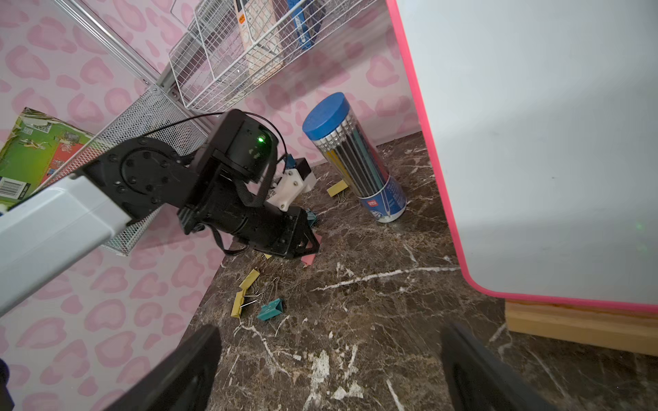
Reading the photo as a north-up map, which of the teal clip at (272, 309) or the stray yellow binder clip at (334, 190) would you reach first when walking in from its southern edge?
the teal clip
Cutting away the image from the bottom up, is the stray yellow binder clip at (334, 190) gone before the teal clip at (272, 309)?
no
